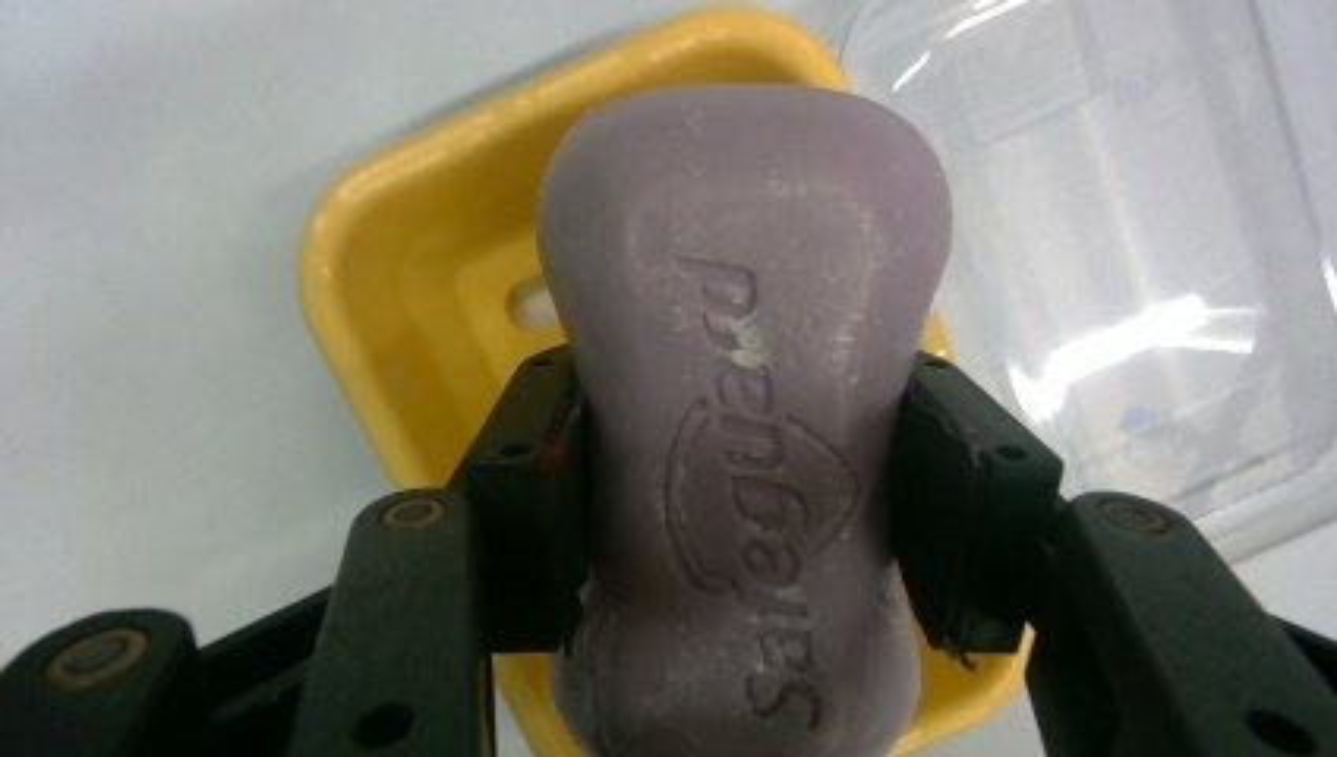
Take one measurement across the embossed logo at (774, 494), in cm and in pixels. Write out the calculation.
True size ~ 2.3 cm
Edge pixels: (665, 488), (857, 499)
Size in pixels = sqrt((857 - 665)**2 + (499 - 488)**2) = 192 px
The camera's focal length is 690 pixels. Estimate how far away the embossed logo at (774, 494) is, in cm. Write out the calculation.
Depth = focal length * true size / size in pixels = 690 * 2.3 / 192 = 8.3 cm
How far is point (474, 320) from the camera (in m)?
0.130
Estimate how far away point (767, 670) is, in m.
0.078
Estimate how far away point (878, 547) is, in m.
0.085
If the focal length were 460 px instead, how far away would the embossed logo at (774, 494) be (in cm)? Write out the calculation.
Depth = focal length * true size / size in pixels = 460 * 2.3 / 192 = 5.5 cm
